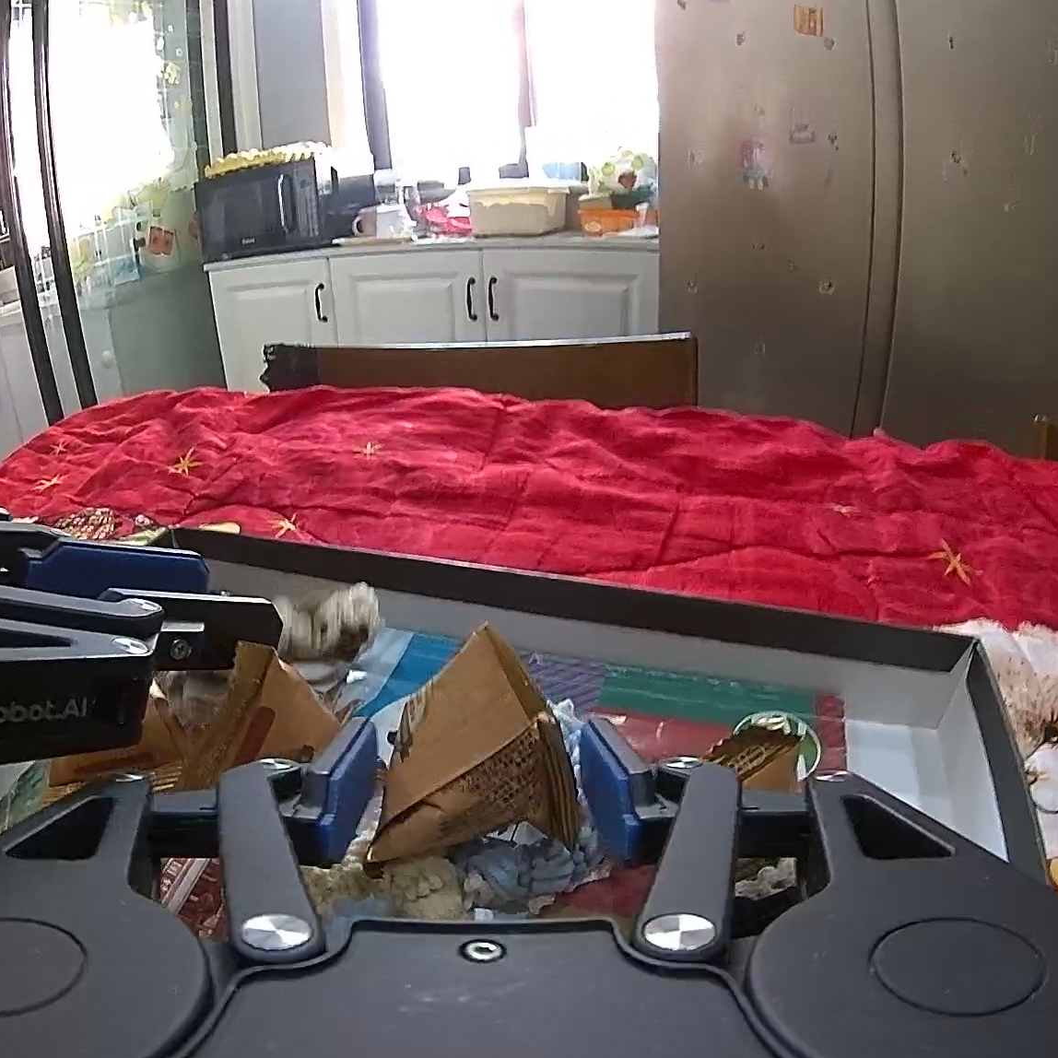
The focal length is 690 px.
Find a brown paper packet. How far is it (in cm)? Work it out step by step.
Pixel: (482, 760)
Edges: (456, 653), (473, 838)
Size in pixels = √((473 - 456)² + (838 - 653)²) = 186 px
Actual size ≈ 4.2 cm
Depth = focal length · actual size / size in pixels = 690 · 4.2 / 186 = 15.6 cm
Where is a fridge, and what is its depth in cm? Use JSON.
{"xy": [887, 166], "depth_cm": 89.5}
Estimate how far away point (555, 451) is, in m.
0.425
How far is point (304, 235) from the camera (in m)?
1.737
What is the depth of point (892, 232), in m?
0.951
